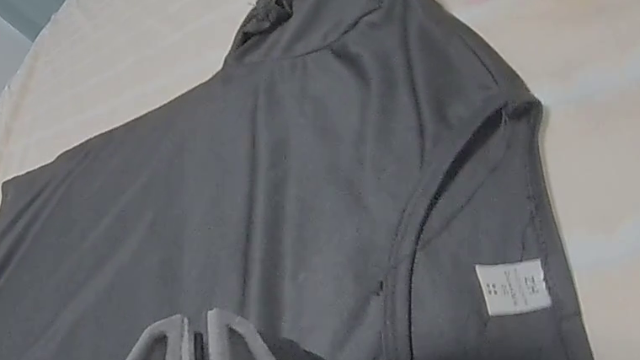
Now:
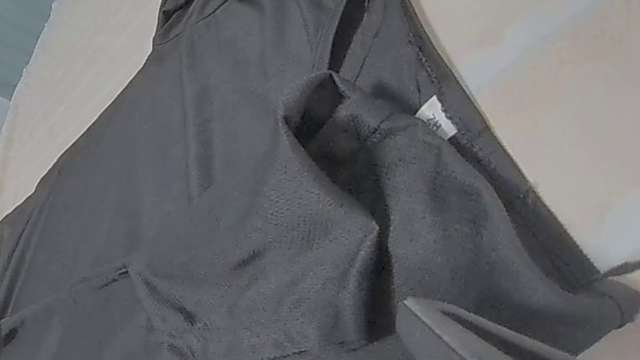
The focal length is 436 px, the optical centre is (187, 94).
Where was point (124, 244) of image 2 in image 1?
[156, 271]
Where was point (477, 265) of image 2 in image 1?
out of view
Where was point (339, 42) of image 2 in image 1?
[455, 165]
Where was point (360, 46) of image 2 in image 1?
[472, 175]
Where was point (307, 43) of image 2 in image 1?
[419, 150]
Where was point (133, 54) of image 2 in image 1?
[193, 59]
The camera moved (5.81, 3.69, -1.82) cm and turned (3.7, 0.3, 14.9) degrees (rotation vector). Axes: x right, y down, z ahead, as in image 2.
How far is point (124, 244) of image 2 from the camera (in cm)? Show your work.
In image 1: (156, 271)
Lens distortion: too large to triangulate
Estimated depth ≈ 30.8 cm
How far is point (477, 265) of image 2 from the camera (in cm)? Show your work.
In image 1: out of view, so can't triangulate
Estimated depth ≈ 11.5 cm
